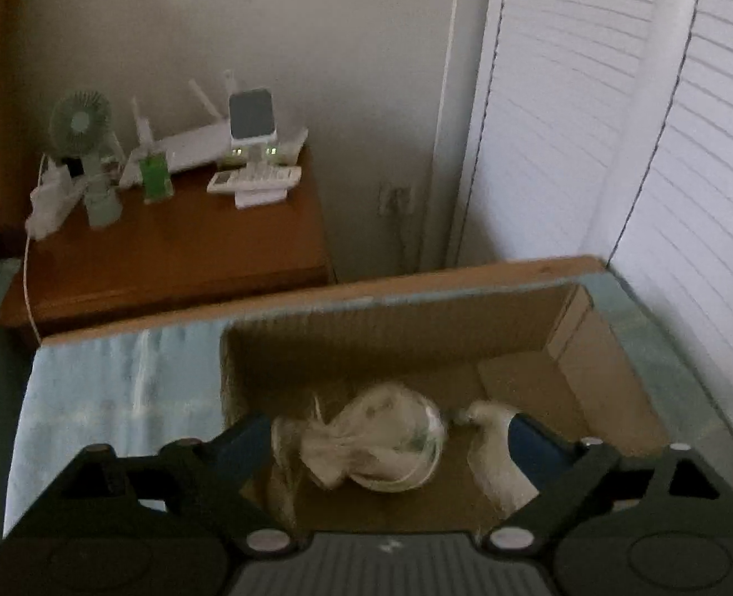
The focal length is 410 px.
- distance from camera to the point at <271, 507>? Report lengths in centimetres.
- 18.9 centimeters.
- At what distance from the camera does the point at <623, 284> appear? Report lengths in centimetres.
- 38.4 centimeters.
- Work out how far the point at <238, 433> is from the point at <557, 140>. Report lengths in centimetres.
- 56.4 centimeters.
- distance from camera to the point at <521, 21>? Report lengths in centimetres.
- 52.0 centimeters.
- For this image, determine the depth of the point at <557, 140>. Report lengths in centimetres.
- 50.8 centimeters.
